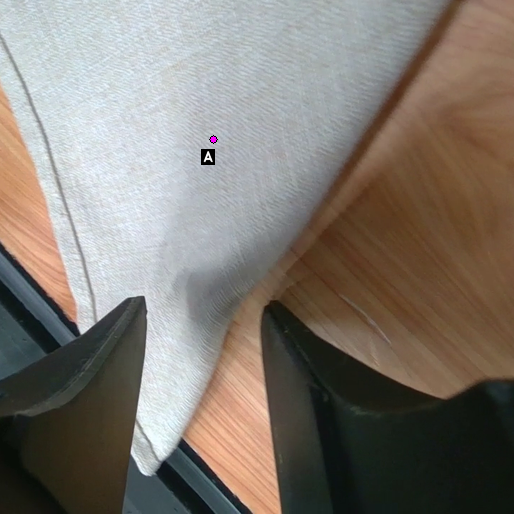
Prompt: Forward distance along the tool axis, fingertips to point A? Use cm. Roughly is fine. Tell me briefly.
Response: 3 centimeters or so.

